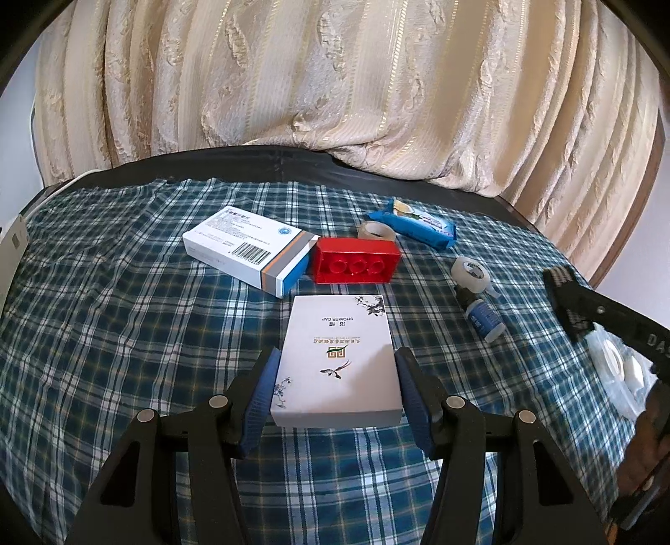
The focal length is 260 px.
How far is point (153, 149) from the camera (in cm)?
34.3
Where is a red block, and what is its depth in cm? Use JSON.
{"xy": [340, 260], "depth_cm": 19.0}
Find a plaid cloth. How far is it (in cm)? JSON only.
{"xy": [115, 324], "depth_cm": 13.1}
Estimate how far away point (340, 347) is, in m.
0.12
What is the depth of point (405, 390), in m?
0.10
